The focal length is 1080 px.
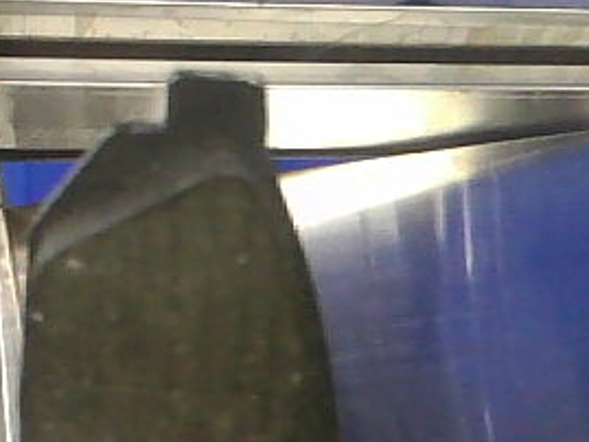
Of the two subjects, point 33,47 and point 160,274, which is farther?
point 33,47

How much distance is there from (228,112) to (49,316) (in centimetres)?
2.9

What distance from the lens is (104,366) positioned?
107 millimetres

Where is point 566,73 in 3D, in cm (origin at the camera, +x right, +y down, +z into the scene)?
(15.7, -8.6, 65.8)

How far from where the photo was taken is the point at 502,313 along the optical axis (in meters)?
0.512

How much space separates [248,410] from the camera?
10.8 cm

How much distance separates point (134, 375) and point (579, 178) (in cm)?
53.0

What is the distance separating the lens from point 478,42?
25.93 inches

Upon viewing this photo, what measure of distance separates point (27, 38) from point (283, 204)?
50.2cm

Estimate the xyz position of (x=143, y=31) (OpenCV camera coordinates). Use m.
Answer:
(-0.083, -0.104, 0.596)

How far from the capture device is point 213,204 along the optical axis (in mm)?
105

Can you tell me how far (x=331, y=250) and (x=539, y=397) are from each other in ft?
0.430

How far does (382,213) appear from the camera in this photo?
0.575 meters

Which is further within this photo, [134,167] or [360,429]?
[360,429]

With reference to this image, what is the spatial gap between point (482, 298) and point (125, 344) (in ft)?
1.401

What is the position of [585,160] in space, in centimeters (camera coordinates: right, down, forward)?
(16.0, -3.3, 62.3)

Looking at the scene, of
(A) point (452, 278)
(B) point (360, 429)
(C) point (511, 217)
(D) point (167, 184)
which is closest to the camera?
(D) point (167, 184)

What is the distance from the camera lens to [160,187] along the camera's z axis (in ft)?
0.345

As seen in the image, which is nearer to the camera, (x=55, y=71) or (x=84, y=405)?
(x=84, y=405)

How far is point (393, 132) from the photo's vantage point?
62.7cm

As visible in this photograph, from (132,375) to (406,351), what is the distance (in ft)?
1.272

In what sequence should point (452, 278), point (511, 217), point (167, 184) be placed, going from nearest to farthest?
point (167, 184)
point (452, 278)
point (511, 217)

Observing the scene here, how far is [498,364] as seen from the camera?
483mm
